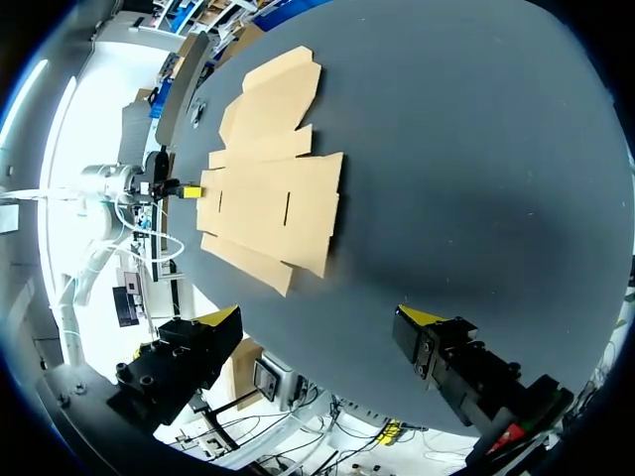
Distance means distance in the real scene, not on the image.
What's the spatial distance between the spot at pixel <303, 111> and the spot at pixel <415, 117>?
Approximately 0.154 m.
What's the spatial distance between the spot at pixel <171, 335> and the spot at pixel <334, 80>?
Approximately 0.310 m.
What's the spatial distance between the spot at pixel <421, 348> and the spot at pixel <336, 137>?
Approximately 0.227 m.
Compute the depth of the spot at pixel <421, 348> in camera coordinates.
Approximately 0.074 m.
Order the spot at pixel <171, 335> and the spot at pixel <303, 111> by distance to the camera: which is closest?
The spot at pixel <171, 335>.
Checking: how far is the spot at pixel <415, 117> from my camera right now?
Approximately 0.171 m.
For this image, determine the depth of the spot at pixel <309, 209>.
Approximately 0.248 m.
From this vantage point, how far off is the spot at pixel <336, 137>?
Approximately 0.226 m.
